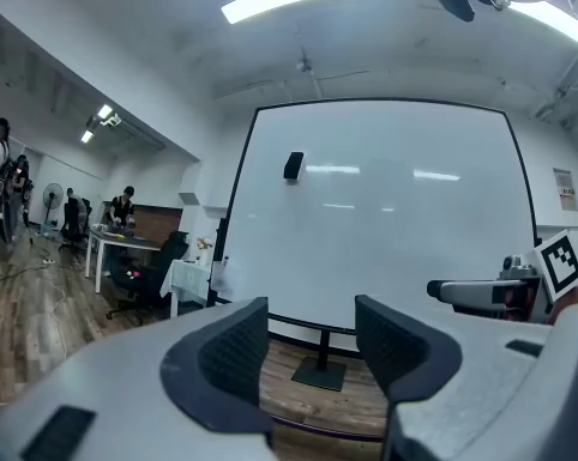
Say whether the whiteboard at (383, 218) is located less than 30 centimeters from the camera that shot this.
no
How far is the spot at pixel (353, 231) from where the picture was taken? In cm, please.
About 56.8 centimeters.
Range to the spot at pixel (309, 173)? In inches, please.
The spot at pixel (309, 173) sits about 25.6 inches away.
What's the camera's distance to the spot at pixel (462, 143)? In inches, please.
Roughly 18.3 inches.
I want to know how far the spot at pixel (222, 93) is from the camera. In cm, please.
It's roughly 234.9 centimeters from the lens.
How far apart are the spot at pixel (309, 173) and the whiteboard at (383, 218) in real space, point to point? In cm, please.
Around 31.2 centimeters.
